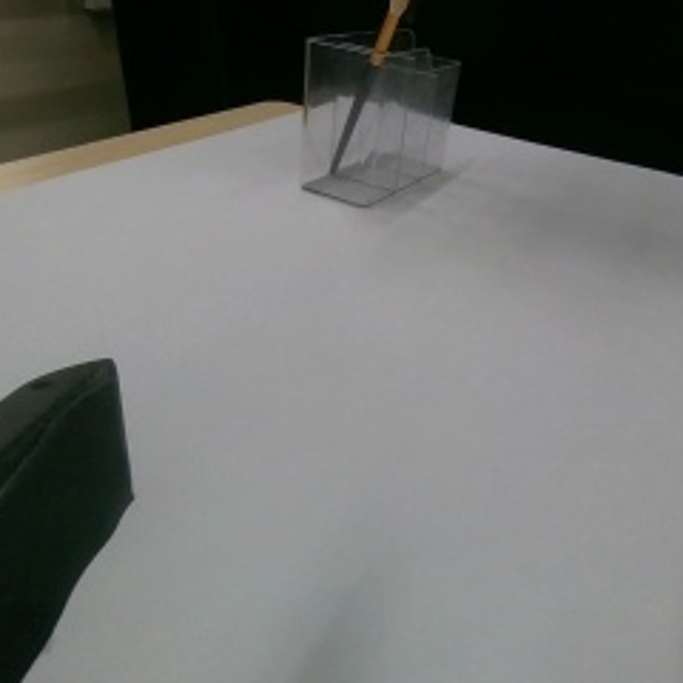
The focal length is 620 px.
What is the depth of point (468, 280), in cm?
35.6
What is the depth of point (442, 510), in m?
0.211
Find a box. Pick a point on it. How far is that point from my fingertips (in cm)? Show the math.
Where the fingertips would meet: pixel (412, 382), depth ≈ 11.4 cm
Box: pixel (382, 120), depth ≈ 40.5 cm
Forward = object depth − fingertip depth = 40.5 − 11.4 = 29.1 cm
Right of the fingertips ≈ 0.6 cm
Down from the fingertips ≈ -15.3 cm
Distance = √(forward² + right² + down²) = √(29.1² + 0.6² + (-15.3)²) = 32.9 cm
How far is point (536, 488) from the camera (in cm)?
22.4
